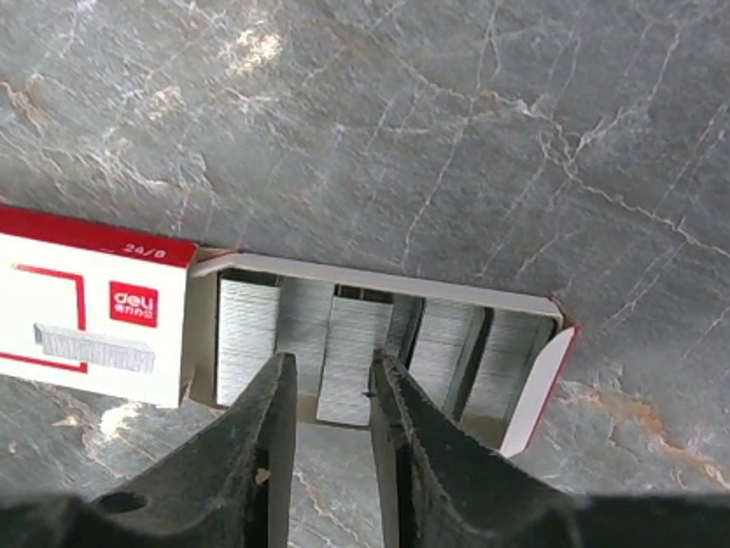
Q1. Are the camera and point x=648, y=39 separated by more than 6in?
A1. Nope

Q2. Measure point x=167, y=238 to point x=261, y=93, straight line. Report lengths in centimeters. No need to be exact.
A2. It's about 4cm.

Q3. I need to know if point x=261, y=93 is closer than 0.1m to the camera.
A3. Nope

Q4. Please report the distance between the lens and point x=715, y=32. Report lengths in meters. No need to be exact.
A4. Its depth is about 0.11m.

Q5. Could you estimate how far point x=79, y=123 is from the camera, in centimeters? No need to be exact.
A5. I'd estimate 13cm.

